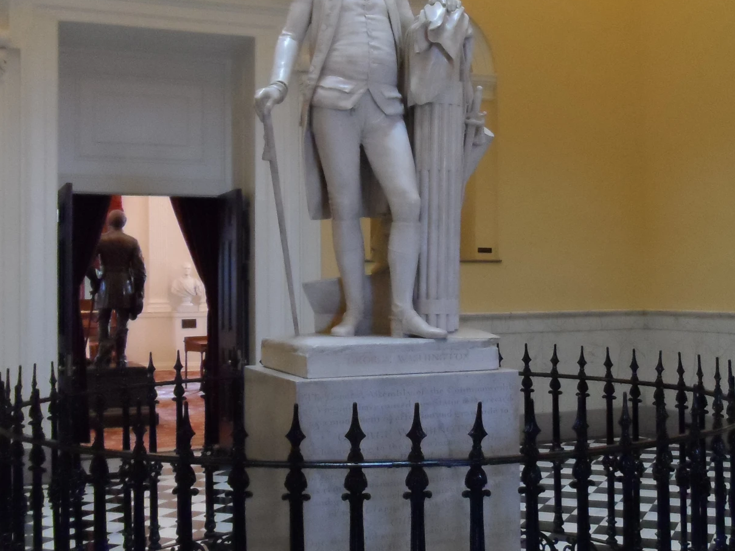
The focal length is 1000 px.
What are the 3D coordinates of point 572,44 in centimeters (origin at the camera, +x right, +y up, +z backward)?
(197, 222, -949)

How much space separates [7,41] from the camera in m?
7.52

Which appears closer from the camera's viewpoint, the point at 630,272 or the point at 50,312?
the point at 50,312

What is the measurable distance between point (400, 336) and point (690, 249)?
244 inches

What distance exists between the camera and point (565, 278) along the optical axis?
31.1ft

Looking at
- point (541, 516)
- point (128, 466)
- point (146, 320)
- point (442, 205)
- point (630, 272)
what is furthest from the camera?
point (146, 320)

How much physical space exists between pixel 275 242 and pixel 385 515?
5.14 meters

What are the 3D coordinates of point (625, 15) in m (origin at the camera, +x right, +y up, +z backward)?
(2.54, 2.57, -9.72)

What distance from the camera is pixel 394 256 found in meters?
3.80

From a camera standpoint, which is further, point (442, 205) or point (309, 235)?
point (309, 235)

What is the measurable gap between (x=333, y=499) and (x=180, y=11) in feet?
18.9

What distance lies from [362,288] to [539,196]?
18.7 ft

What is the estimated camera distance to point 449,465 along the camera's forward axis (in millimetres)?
2683

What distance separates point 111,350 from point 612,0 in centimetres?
605

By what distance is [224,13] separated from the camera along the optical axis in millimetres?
8233

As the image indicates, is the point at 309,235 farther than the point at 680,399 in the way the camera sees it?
Yes

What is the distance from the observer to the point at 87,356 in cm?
1210

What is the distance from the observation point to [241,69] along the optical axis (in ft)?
28.9

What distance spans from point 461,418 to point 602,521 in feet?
10.0

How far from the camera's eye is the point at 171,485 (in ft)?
25.1

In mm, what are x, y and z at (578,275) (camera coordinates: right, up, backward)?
(2030, 4, -9534)

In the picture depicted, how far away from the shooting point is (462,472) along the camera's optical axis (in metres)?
3.50

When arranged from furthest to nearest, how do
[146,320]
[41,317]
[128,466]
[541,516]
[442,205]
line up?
1. [146,320]
2. [41,317]
3. [541,516]
4. [442,205]
5. [128,466]
